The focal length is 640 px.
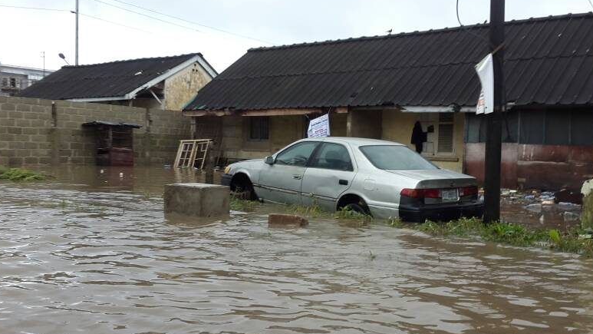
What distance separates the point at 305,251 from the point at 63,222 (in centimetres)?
341

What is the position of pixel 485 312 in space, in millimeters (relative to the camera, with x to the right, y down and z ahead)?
(1279, 979, 4218)

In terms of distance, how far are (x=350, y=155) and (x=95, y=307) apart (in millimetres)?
5255

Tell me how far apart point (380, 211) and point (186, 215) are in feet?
8.77

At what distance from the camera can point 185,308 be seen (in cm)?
426

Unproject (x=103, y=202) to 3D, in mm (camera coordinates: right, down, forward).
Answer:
(-3125, 578, 10571)

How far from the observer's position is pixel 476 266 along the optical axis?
577 centimetres

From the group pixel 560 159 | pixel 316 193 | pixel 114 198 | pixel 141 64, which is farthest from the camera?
pixel 141 64

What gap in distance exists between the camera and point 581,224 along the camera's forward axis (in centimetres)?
738

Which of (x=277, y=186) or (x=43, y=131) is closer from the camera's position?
(x=277, y=186)

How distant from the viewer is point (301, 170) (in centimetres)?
962

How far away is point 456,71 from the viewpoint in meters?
16.9

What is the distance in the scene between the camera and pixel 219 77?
79.5 feet

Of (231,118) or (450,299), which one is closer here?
(450,299)

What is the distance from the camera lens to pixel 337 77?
65.6ft

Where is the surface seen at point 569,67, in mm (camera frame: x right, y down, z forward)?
(6311, -2309, 14488)

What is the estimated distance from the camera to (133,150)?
2196 centimetres

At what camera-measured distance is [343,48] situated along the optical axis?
72.2 feet

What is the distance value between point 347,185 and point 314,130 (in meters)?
5.53

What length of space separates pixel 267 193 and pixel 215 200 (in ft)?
5.32

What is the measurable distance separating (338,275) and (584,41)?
12508 mm

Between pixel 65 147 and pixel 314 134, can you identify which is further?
pixel 65 147

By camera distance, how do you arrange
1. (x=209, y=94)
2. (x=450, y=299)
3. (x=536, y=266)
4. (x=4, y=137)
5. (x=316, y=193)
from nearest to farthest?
(x=450, y=299) → (x=536, y=266) → (x=316, y=193) → (x=4, y=137) → (x=209, y=94)
